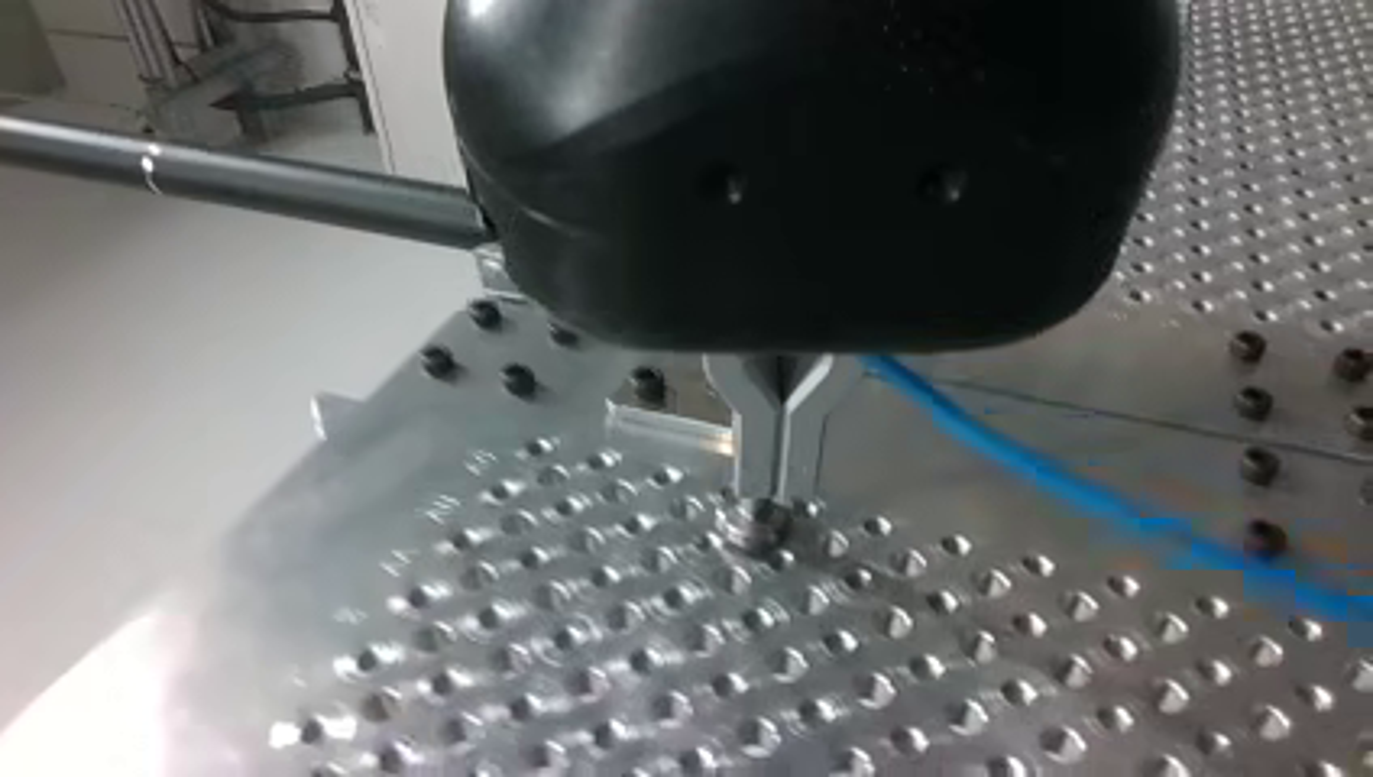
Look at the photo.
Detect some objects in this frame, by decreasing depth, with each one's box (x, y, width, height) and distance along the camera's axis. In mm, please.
- black bolt: [466, 298, 36, 32]; 336 mm
- black bolt: [421, 346, 36, 33]; 315 mm
- black bolt: [1231, 330, 35, 33]; 309 mm
- black bolt: [502, 363, 36, 35]; 305 mm
- black bolt: [628, 366, 39, 39]; 294 mm
- silver metal bracket: [606, 356, 129, 100]; 294 mm
- black bolt: [1234, 385, 39, 36]; 286 mm
- black bolt: [1240, 447, 42, 39]; 265 mm
- black bolt: [1243, 518, 46, 42]; 243 mm

